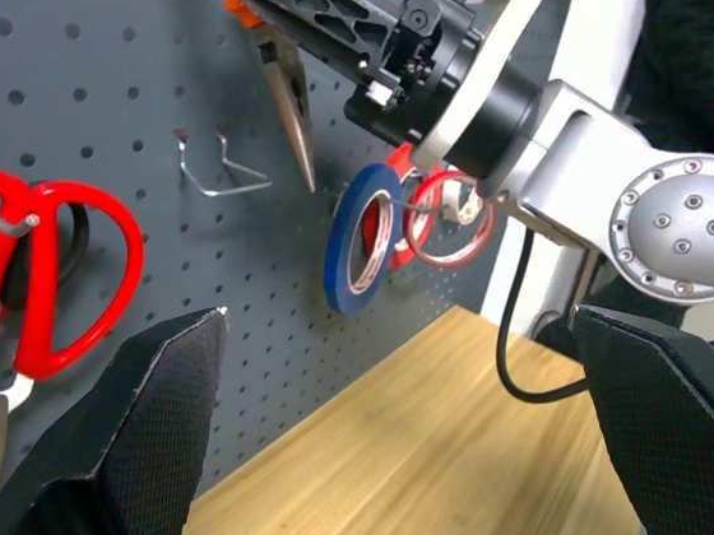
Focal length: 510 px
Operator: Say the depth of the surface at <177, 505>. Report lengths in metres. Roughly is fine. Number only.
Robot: 0.08
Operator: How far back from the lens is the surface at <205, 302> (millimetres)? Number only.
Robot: 303
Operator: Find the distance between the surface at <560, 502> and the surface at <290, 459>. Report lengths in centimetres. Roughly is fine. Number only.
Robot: 23
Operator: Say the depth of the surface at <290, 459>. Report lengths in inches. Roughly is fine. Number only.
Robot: 16
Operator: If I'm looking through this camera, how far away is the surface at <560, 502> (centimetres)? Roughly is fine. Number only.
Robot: 41
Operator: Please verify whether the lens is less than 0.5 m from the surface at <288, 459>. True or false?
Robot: true
